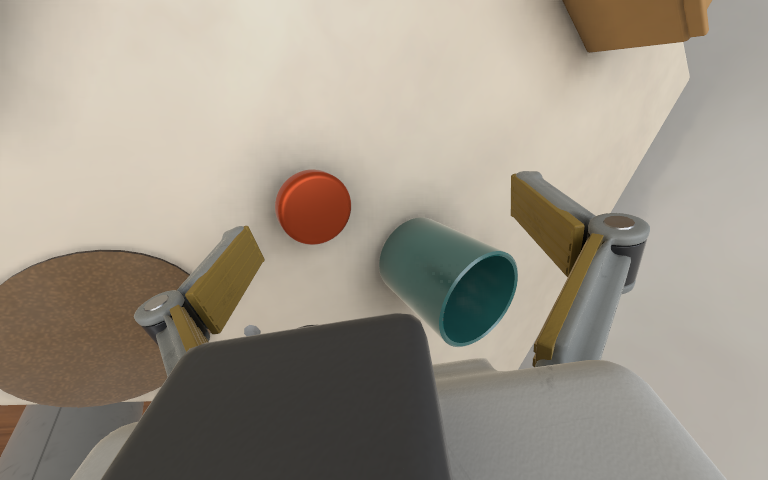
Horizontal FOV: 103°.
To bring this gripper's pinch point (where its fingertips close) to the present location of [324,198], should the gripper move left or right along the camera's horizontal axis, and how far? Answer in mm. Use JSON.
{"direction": "left", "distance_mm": 37}

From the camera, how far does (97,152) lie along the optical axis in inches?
6.59

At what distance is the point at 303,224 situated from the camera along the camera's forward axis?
207mm

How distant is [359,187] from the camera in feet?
0.847

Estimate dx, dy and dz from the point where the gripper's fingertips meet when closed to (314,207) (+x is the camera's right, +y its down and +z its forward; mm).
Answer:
(-44, -10, 34)

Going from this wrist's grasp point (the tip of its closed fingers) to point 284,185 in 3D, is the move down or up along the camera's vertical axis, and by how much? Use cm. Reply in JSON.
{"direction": "up", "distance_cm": 2.4}

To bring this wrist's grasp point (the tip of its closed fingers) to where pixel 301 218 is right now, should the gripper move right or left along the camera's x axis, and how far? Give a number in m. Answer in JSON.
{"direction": "left", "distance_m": 0.052}

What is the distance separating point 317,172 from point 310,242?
49 mm

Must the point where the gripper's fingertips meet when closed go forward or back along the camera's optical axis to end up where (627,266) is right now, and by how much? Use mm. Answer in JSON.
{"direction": "back", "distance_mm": 74}

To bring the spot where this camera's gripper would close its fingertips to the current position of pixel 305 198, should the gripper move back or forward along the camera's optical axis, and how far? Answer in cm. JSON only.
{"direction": "forward", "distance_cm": 2.8}

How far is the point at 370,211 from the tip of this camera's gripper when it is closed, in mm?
101

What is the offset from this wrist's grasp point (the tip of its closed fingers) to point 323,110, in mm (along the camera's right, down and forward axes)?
(-41, -82, 48)

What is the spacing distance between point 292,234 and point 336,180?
0.047 meters

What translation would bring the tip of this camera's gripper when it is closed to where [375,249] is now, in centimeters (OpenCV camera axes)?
(-0.5, 2.1, 11.8)

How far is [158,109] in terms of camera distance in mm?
174

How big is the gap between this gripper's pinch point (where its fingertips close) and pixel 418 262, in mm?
87

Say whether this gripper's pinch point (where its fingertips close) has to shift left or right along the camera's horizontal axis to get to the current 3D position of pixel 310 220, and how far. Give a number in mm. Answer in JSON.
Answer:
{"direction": "left", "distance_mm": 47}

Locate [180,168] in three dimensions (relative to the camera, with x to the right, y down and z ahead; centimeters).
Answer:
(-12.6, -4.4, 18.9)

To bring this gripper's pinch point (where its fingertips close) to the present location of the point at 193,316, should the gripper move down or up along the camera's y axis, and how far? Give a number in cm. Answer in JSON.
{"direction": "down", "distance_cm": 4.3}

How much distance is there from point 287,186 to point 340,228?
0.048 meters
